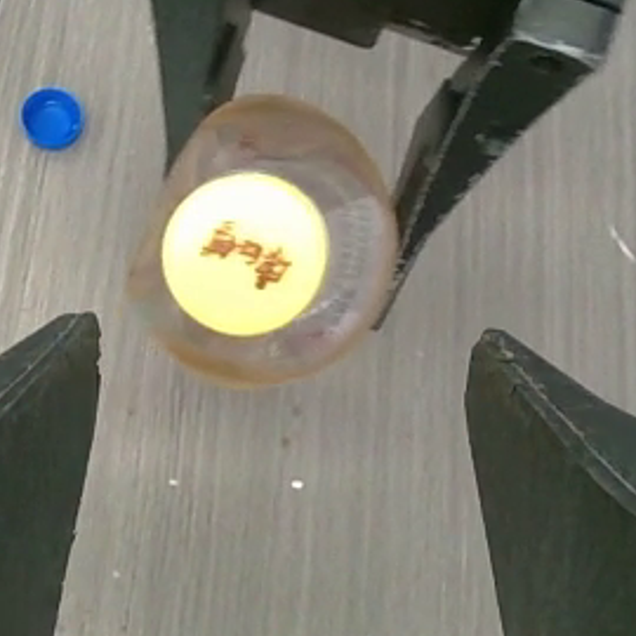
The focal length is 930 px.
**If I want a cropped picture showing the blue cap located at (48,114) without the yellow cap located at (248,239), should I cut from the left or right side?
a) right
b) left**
a

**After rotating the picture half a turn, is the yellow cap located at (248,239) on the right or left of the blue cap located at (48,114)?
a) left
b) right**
a

